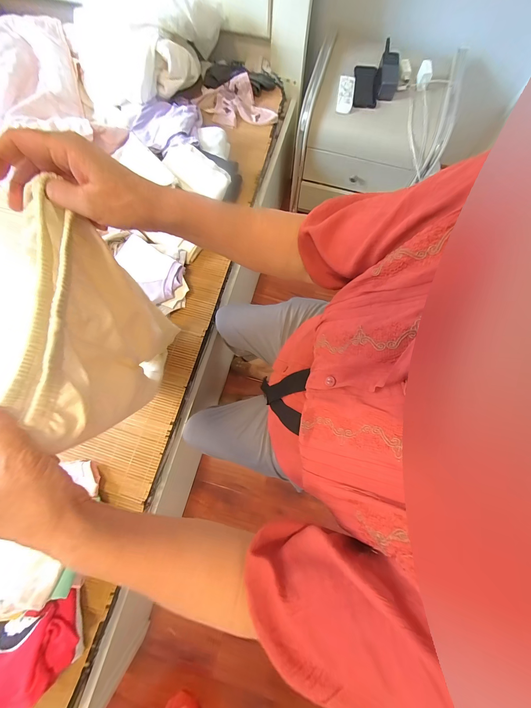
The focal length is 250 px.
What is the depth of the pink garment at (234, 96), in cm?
89.8
